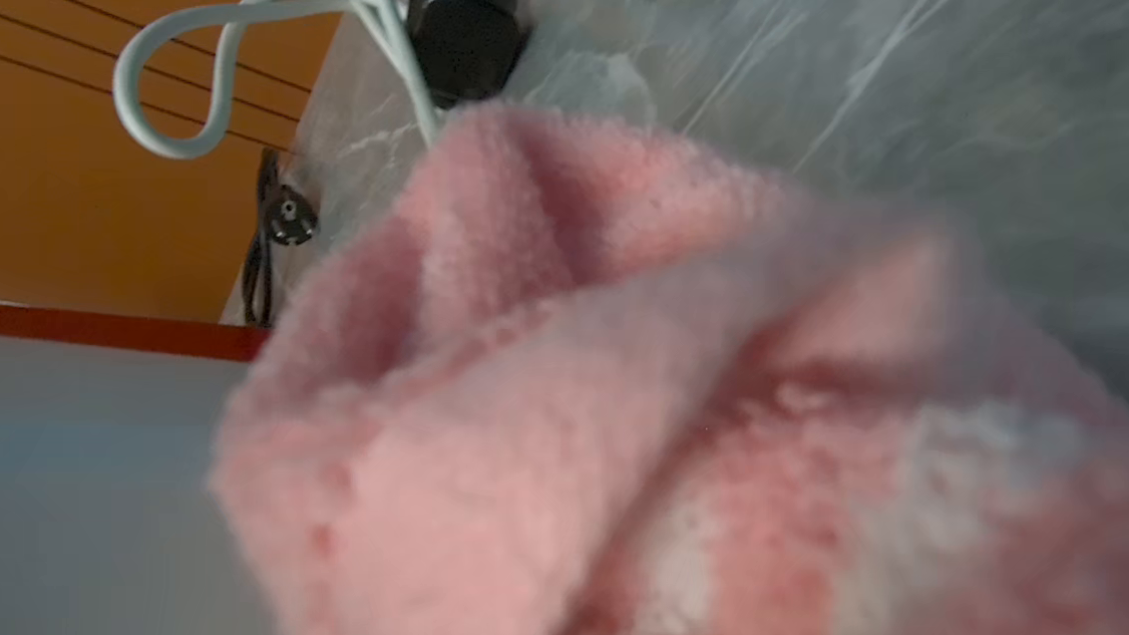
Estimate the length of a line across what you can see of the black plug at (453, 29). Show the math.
Actual size ≈ 4.4 cm
Edge pixels: (411, 41), (517, 12)
Size in the image = √((517 − 411)² + (41 − 12)²) = 110 px
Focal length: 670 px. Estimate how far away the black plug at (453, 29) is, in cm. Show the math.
Depth = focal length × actual size ÷ size in the image = 670 × 4.4 ÷ 110 = 26.8 cm
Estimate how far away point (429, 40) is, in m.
0.27
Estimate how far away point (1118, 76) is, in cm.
11.0
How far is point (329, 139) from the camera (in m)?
0.52
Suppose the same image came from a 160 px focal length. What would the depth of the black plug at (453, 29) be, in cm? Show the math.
Depth = focal length × actual size ÷ size in the image = 160 × 4.4 ÷ 110 = 6.4 cm
